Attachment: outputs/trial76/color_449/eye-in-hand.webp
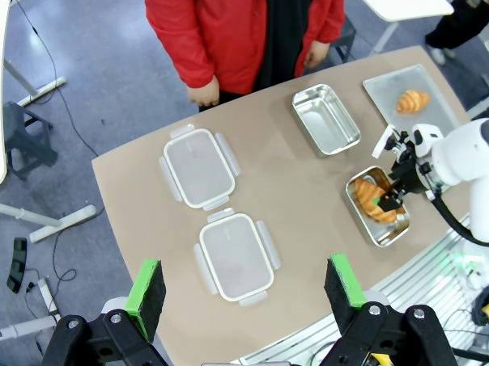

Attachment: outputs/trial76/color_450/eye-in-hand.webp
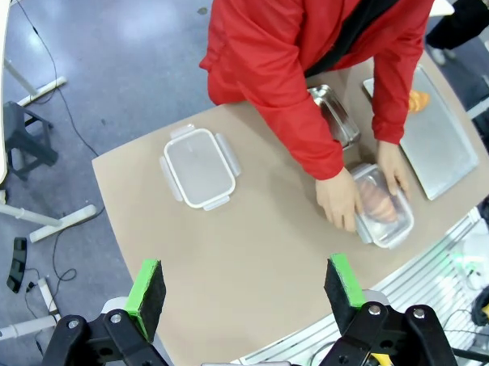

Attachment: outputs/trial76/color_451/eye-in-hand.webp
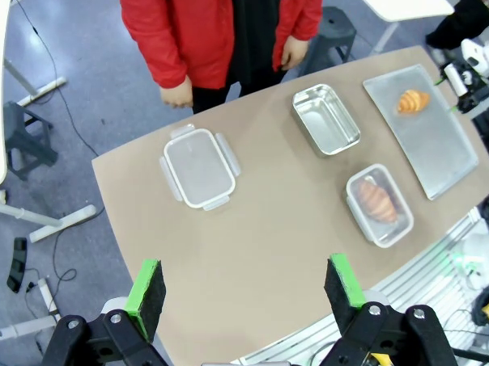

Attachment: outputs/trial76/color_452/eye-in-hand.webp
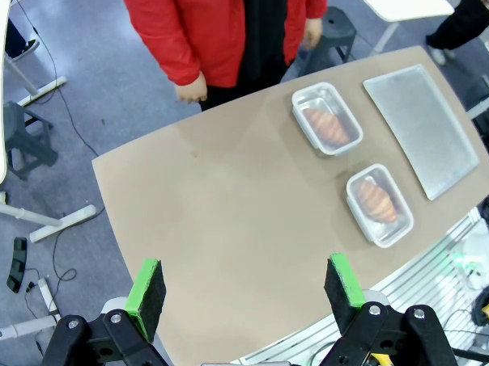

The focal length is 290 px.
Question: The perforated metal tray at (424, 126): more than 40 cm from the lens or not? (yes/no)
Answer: yes

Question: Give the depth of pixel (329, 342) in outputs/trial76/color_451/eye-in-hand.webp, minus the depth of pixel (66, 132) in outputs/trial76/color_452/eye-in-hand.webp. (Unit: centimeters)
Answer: -90.1 cm

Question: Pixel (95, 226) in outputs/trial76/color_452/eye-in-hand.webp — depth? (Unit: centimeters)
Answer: approximately 154.0 cm

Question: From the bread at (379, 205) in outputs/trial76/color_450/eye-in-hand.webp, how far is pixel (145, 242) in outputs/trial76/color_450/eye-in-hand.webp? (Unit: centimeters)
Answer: approximately 57.2 cm

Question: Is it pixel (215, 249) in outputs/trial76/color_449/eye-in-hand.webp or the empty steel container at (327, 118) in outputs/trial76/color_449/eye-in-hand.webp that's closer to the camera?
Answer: pixel (215, 249) in outputs/trial76/color_449/eye-in-hand.webp

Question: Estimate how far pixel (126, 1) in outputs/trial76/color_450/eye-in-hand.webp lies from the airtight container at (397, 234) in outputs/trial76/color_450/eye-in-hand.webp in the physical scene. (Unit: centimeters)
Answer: approximately 247.3 cm

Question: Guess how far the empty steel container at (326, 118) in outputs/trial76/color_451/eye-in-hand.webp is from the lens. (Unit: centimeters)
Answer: approximately 77.4 cm

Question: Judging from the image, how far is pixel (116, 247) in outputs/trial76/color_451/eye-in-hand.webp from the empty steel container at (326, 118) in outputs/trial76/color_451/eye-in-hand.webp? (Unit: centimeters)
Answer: approximately 132.5 cm

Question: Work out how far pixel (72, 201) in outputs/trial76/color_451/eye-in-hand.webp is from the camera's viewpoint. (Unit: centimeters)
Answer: approximately 155.5 cm

